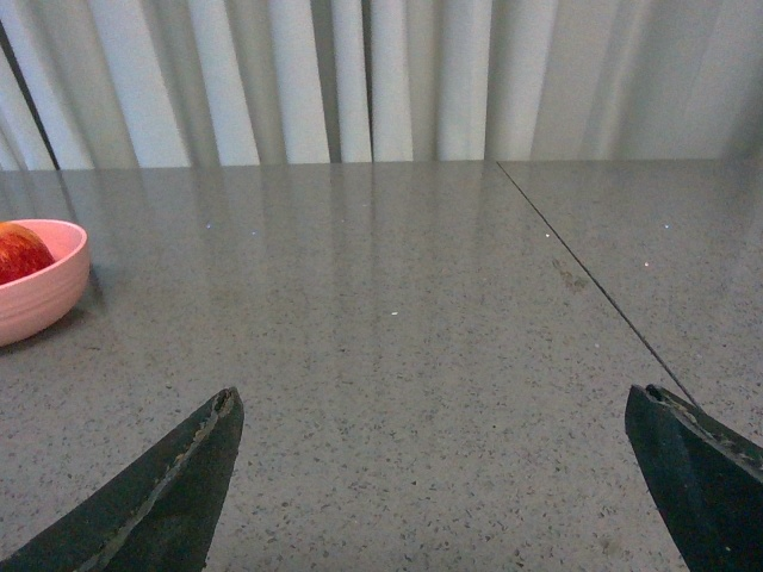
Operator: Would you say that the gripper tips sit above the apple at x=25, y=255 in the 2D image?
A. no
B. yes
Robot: A.
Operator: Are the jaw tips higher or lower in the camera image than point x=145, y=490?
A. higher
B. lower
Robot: A.
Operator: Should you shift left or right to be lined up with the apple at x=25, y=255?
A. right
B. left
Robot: B.
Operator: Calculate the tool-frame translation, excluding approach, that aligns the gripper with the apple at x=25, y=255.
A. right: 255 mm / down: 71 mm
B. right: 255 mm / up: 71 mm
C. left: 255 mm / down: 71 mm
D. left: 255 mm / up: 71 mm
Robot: C.
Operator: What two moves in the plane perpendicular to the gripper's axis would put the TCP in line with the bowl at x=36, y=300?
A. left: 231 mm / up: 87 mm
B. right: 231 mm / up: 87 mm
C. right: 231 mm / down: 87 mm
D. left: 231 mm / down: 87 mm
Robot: D.
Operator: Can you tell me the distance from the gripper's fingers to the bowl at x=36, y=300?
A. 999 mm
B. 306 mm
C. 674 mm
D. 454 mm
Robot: B.
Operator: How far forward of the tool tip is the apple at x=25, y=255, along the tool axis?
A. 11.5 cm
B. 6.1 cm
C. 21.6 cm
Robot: C.
